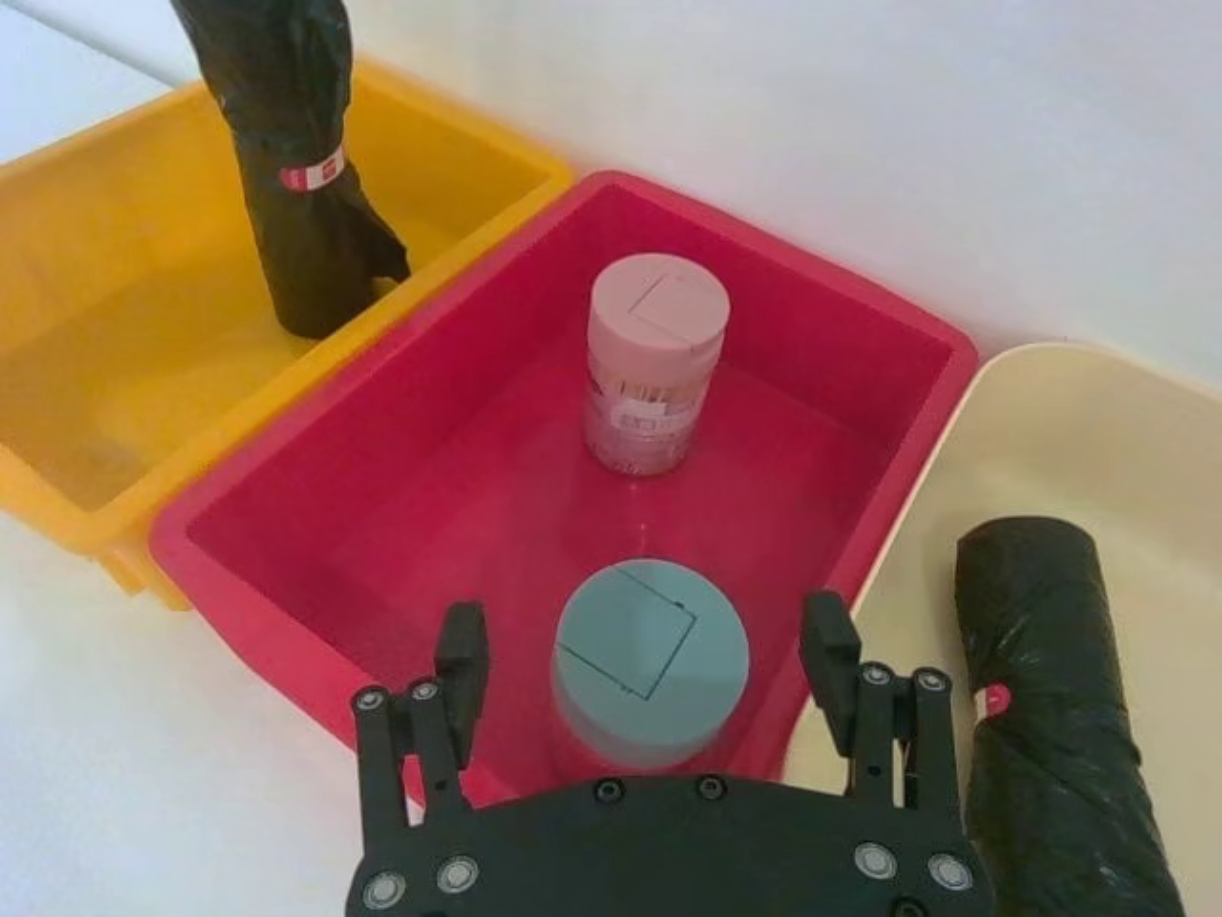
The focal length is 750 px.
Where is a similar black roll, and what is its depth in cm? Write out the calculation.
Location: (1051, 726)
Endpoints: (973, 746), (1127, 708)
Size in pixels = sqrt((1127 - 973)^2 + (746 - 708)^2) = 159 px
Physical size: about 4.8 cm
Depth = focal length * physical size / size in pixels = 750 * 4.8 / 159 = 22.6 cm
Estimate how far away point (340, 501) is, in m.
0.273
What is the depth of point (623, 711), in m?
0.179
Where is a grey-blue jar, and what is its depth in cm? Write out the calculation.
Location: (650, 660)
Endpoints: (554, 663), (749, 663)
Size in pixels = 749 - 554 = 195 px
Physical size: about 4.9 cm
Depth = focal length * physical size / size in pixels = 750 * 4.9 / 195 = 18.8 cm
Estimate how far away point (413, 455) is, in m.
0.300
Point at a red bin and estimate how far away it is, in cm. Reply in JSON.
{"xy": [382, 554], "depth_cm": 28.7}
